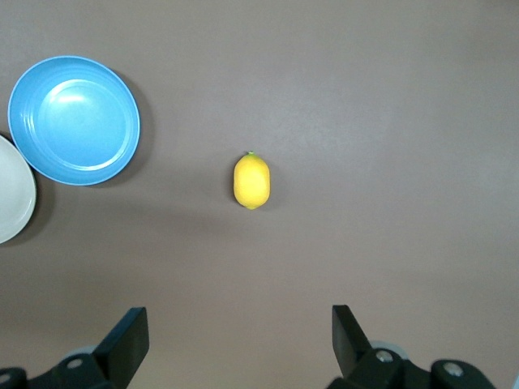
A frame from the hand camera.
remaining end effector advance to the lemon at <251, 169>? A rough figure will do. 330 millimetres
Looking at this wrist-camera photo, should the end effector go up or down to be pointed right at the lemon at <251, 169>? Up
